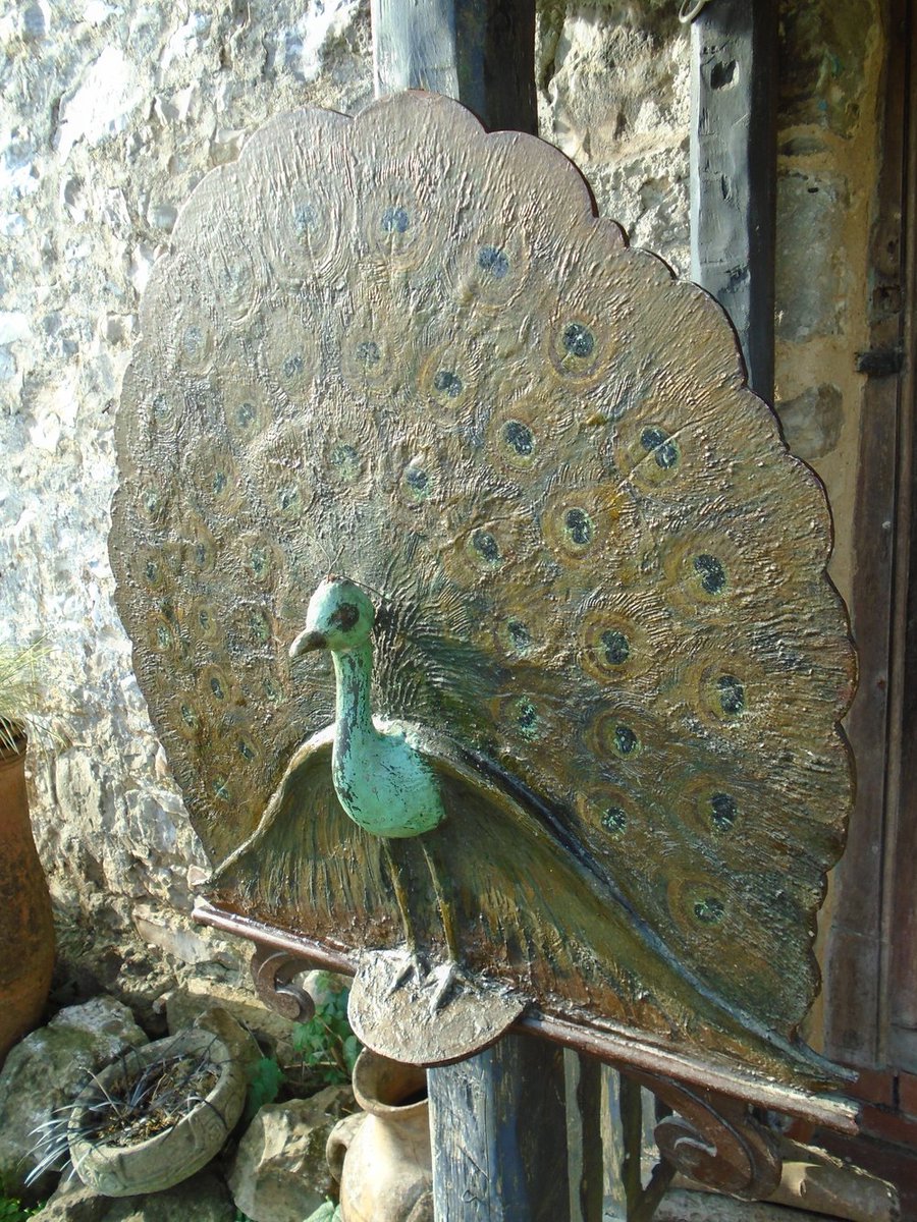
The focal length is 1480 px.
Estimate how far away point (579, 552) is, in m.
1.591
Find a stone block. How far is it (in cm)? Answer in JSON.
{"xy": [811, 256], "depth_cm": 223.2}
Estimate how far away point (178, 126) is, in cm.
291.9
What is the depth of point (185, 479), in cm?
189.7
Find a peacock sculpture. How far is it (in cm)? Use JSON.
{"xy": [478, 593], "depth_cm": 167.0}
